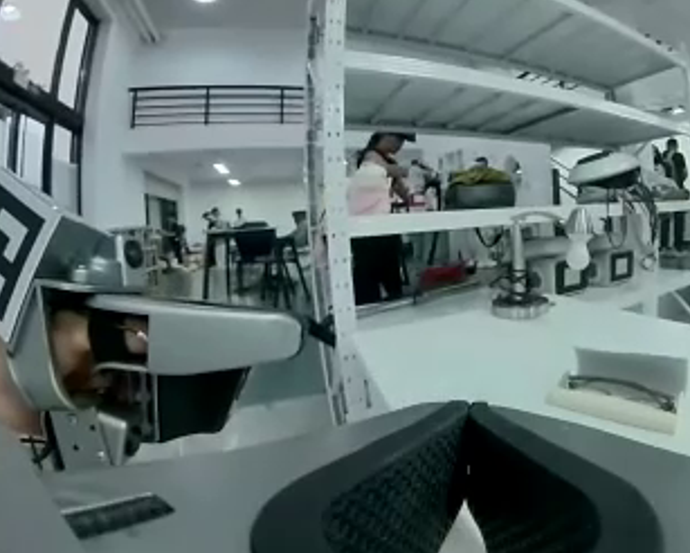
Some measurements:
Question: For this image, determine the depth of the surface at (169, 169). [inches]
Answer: approx. 241.9 in

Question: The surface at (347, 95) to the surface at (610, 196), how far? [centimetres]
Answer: approx. 104.7 cm

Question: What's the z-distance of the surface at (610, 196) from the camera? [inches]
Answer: approx. 38.8 in

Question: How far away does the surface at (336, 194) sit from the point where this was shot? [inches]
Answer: approx. 31.6 in

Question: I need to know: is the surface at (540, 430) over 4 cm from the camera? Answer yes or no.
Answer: yes

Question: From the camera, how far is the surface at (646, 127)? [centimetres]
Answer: approx. 103.0 cm

